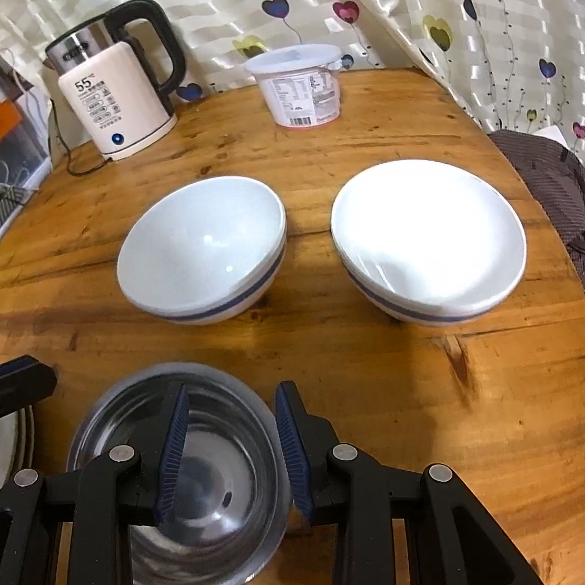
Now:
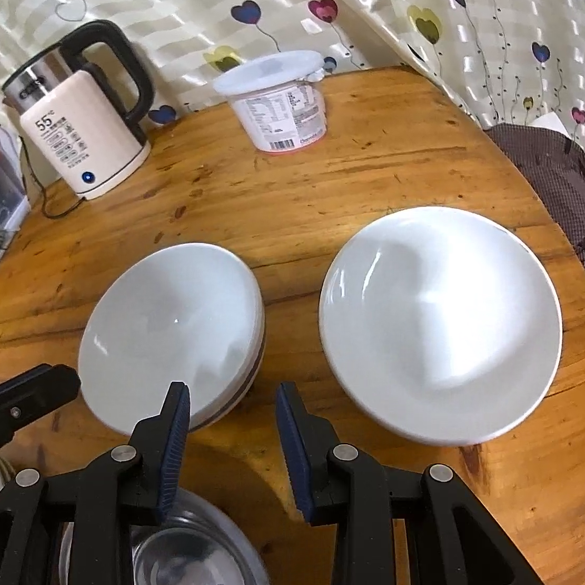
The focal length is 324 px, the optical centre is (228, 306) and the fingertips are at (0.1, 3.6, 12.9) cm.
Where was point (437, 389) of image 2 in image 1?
[426, 305]
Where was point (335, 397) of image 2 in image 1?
[338, 309]
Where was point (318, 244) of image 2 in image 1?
[326, 197]
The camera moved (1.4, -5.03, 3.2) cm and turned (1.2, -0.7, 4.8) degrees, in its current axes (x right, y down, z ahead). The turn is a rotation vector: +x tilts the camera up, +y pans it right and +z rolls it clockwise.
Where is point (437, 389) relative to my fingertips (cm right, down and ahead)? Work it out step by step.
Same point in image 1: (426, 305)
Lens distortion: too large to triangulate
Depth ≈ 12.8 cm
Right of the camera ≈ 10.0 cm
Down from the camera ≈ 3.9 cm
Offset = (right, down, depth) - fingertips = (10.0, 3.9, 12.8) - (0.1, 3.6, 12.9) = (9.9, 0.3, -0.1) cm
If I closed now, would that point be between the fingertips? no
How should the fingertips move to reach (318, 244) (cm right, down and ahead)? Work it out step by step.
Same point in image 1: (326, 197)
Lens distortion: too large to triangulate
Depth ≈ 22.9 cm
Right of the camera ≈ 6.6 cm
Down from the camera ≈ -4.6 cm
Offset = (right, down, depth) - fingertips = (6.6, -4.6, 22.9) - (0.1, 3.6, 12.9) = (6.5, -8.2, 10.0) cm
If I closed now, would that point be between the fingertips? no
